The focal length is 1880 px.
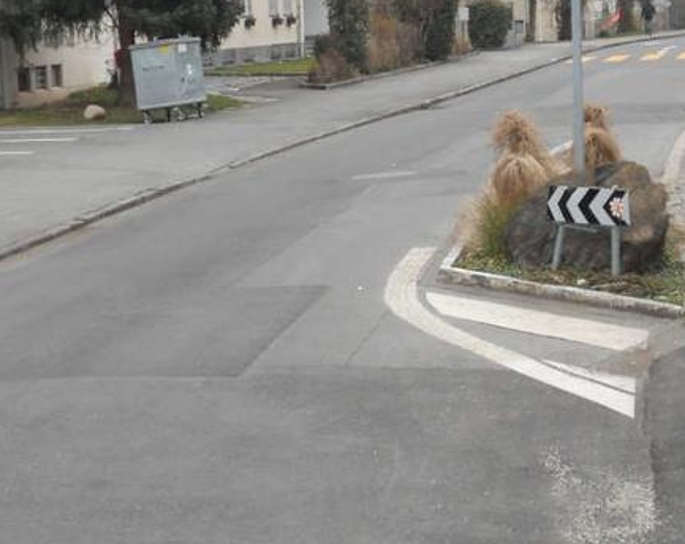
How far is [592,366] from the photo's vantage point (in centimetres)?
1012

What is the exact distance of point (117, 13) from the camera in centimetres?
3461

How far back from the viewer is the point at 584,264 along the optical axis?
12.6m

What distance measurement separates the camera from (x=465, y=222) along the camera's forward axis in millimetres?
14383

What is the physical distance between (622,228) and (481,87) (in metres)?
28.5

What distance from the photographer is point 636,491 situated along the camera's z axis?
7.54m

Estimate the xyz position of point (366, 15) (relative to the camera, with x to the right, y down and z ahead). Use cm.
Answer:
(56, -602, 4387)

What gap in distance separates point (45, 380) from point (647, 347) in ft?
11.0

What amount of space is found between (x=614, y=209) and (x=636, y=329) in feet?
3.86

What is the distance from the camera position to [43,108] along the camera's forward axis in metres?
35.9

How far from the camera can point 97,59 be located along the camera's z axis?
4330 cm

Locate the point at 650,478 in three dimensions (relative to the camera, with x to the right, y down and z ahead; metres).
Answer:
(1.28, 0.86, 7.74)

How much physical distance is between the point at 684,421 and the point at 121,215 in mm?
11084

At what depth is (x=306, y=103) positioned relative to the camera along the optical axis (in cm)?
3586

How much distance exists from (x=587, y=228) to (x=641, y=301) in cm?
103

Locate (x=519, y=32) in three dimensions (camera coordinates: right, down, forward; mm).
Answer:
(6115, -8275, 64505)

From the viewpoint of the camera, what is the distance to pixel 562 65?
50069mm
